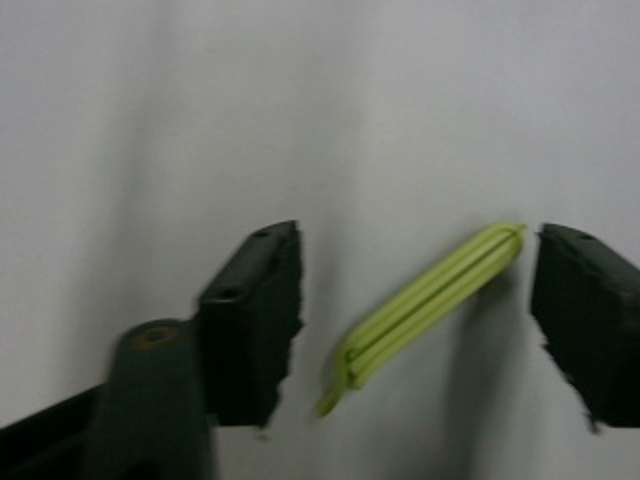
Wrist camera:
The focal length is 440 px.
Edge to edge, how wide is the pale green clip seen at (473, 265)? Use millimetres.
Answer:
Maybe 11 millimetres.
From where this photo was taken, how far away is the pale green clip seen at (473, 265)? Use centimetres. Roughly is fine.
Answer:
Depth: 11 centimetres.
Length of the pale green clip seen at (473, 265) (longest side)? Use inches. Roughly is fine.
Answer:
2 inches or so.
